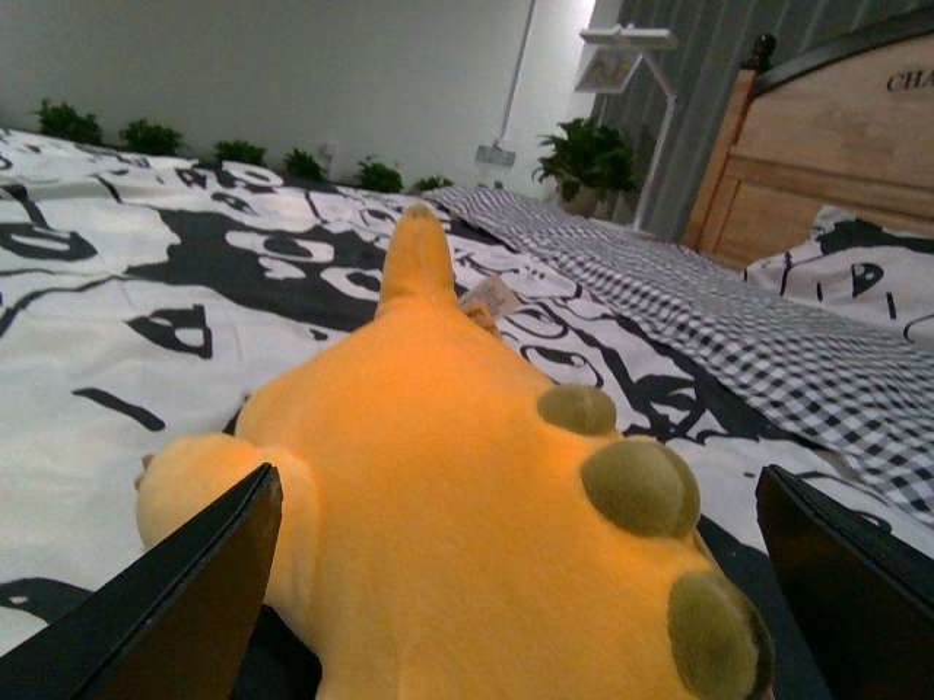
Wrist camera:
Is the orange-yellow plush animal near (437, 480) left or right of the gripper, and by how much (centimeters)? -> Estimate: 1.5 centimeters to the left.
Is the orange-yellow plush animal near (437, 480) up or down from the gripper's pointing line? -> Shift down.
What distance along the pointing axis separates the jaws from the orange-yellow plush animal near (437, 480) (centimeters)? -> About 2.7 centimeters, forward only.
